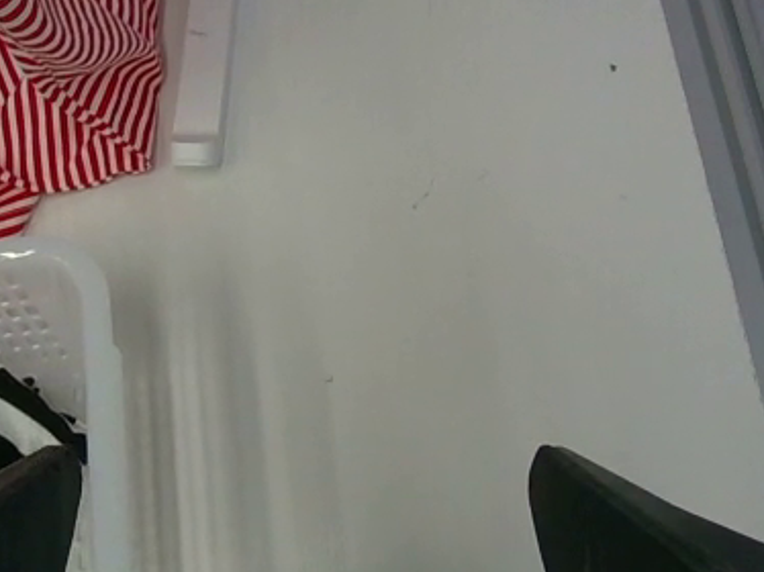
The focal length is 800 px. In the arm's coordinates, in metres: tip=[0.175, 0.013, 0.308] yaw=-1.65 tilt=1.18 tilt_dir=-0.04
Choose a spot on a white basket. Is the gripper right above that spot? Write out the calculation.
White basket: at (27, 309)
Spot straight below the gripper: (353, 564)
Error right in the image ≈ -0.166 m
Error up in the image ≈ 0.126 m
Image right, in the arm's axes = (cos(yaw), sin(yaw)) = (cos(-1.65), sin(-1.65)) = (-0.079, -0.997)
Image up, in the arm's axes = (-sin(yaw), cos(yaw)) = (0.997, -0.079)
Move = error right × image right + error up × image up = -0.166 × (-0.079, -0.997) + 0.126 × (0.997, -0.079) = (0.139, 0.156) m
Target = tip + move = (0.175, 0.013) + (0.139, 0.156) = (0.314, 0.169) m
Distance to move = √(0.139² + 0.156²) = 0.209 m
Lined up (within 0.02 m)? 0.209 ≥ 0.02, so no
